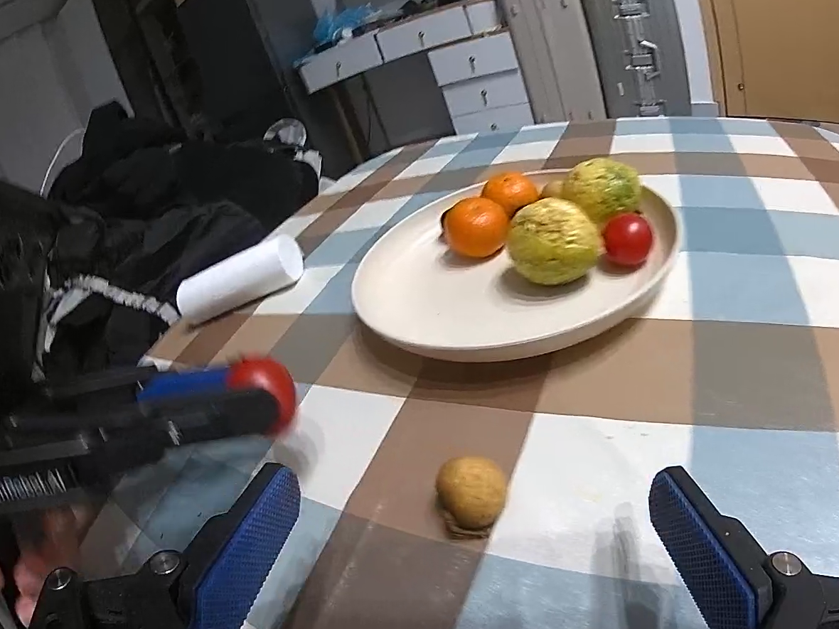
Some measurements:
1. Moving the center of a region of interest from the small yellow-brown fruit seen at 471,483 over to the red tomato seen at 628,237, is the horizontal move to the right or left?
right
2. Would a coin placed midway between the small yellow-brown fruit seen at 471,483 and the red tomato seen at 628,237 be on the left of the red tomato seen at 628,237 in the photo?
yes
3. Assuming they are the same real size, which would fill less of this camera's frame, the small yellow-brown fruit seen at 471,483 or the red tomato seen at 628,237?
the red tomato
